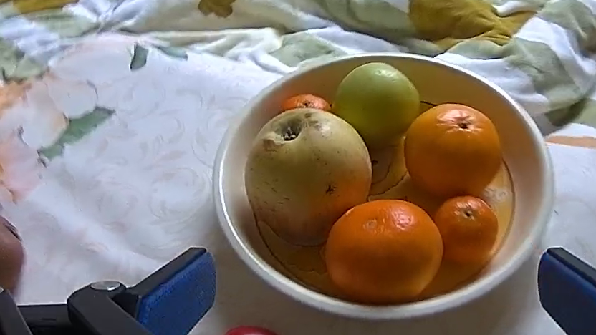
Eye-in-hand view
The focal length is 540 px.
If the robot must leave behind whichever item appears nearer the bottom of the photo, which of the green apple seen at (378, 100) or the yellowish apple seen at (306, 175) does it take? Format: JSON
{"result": "the green apple"}
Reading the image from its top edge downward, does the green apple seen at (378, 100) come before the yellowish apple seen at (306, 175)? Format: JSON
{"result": "yes"}
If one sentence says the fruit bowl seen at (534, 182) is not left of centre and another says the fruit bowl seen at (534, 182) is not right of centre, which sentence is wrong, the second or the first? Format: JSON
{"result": "the second"}
